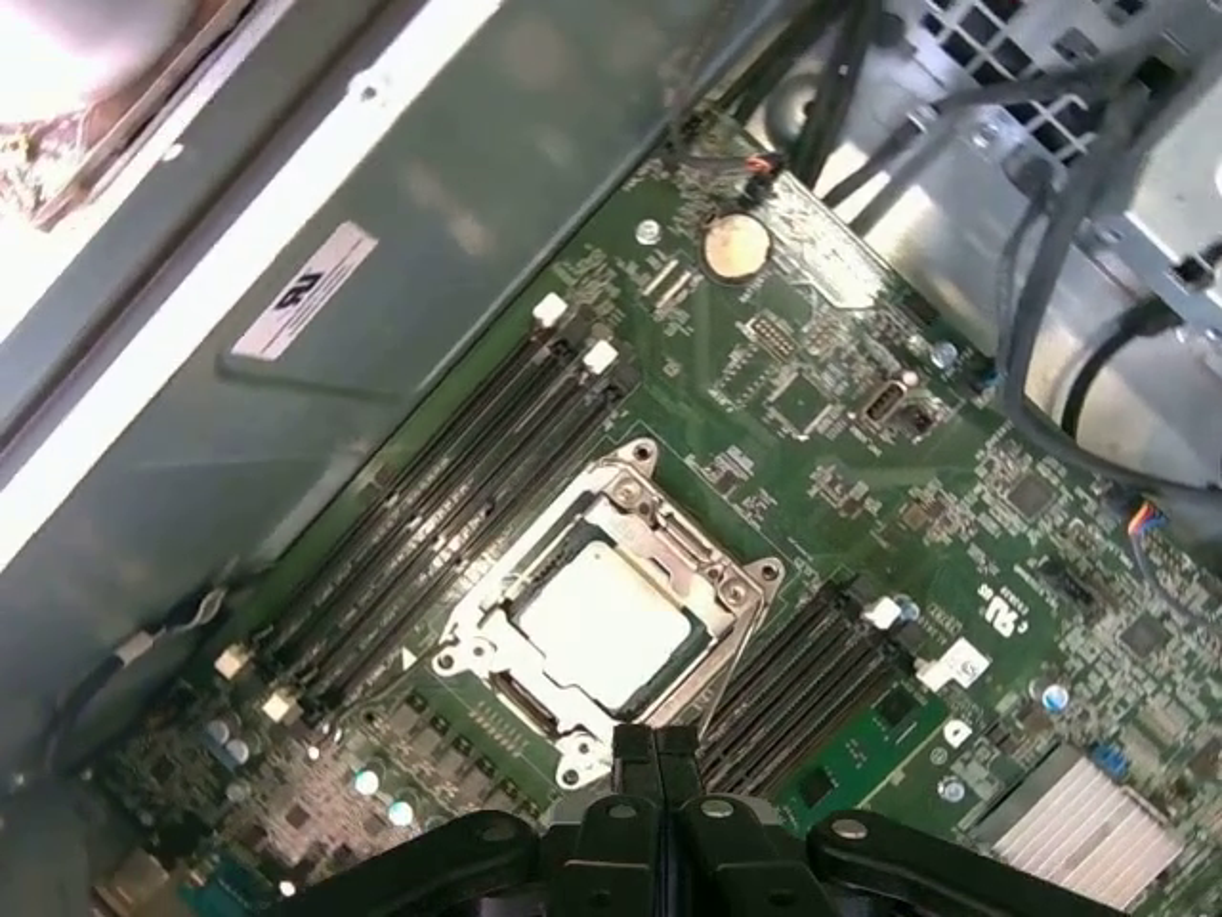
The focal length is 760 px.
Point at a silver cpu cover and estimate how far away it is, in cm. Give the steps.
Position in the image: (613, 612)
Endpoints: (516, 713), (695, 525)
Apparent span = √((695 - 516)² + (713 - 525)²) = 260 px
Real span ≈ 8.3 cm
Depth = focal length × real span / apparent span = 760 × 8.3 / 260 = 24.3 cm
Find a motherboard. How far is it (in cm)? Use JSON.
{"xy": [718, 488], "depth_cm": 24.3}
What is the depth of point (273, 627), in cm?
24.7
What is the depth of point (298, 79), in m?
0.092
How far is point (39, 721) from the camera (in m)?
0.189
